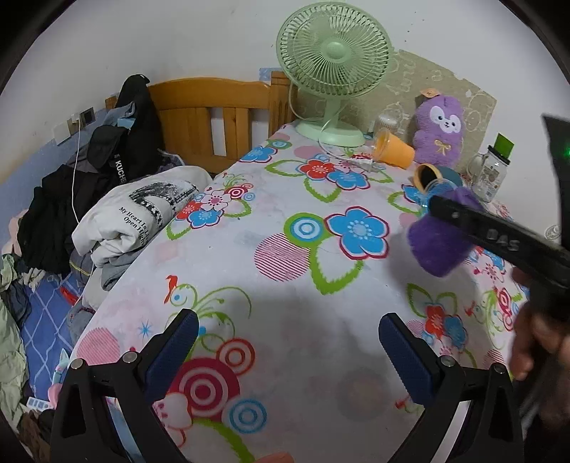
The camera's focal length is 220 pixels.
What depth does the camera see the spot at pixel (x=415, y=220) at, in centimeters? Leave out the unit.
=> 28.8
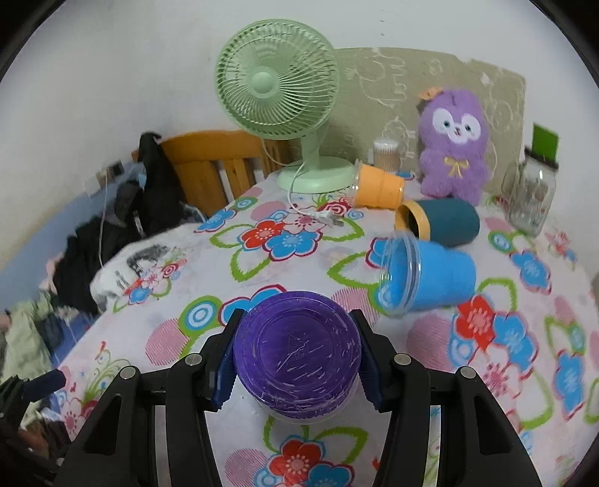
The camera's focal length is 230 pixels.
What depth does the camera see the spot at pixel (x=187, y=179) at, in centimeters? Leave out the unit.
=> 81.9
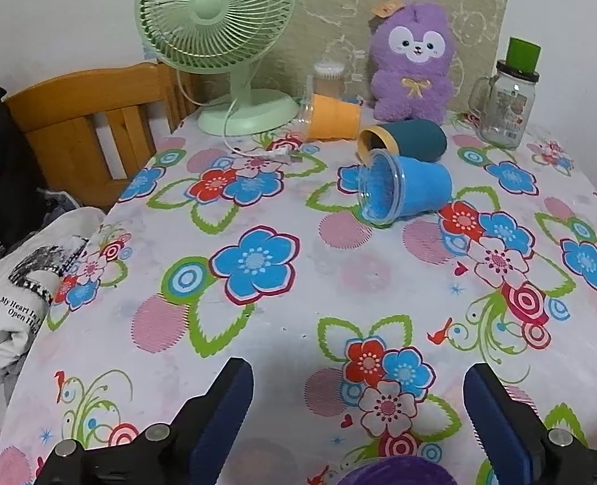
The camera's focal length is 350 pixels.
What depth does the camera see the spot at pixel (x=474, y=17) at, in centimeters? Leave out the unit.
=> 46.7
